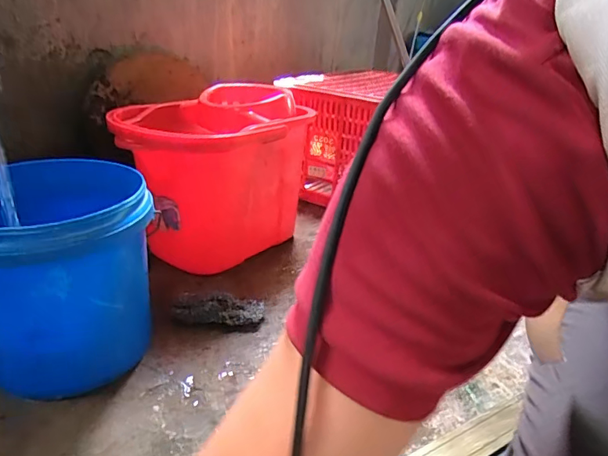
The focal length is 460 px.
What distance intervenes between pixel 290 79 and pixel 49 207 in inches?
31.94

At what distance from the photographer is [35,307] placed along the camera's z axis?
1.845 feet

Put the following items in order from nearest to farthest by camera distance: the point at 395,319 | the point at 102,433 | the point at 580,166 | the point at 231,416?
the point at 580,166, the point at 395,319, the point at 231,416, the point at 102,433

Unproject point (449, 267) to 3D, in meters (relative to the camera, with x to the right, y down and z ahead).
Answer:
(0.051, 0.014, 0.162)

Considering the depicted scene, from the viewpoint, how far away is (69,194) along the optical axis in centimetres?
74.4

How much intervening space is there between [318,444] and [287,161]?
835 millimetres

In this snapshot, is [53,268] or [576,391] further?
[53,268]

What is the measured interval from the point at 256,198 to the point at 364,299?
806 mm

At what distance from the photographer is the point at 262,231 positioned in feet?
3.467

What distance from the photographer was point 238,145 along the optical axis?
815 millimetres

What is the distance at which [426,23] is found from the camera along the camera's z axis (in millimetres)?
2110

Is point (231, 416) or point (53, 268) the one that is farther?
point (53, 268)

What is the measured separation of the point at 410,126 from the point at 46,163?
0.714 meters

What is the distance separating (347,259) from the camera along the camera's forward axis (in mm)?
182

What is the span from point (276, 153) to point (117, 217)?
1.397 ft

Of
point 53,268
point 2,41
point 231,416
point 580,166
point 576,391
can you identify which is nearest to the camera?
point 580,166

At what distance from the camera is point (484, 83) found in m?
0.164

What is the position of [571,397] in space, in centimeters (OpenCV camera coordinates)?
(16.8, 10.7, 28.9)

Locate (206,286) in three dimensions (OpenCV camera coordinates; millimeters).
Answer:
(-190, 115, 894)

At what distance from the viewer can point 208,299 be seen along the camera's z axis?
797mm

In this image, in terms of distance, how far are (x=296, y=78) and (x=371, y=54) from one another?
854mm

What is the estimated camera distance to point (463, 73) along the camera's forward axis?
0.172m

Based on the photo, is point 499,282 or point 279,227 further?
point 279,227
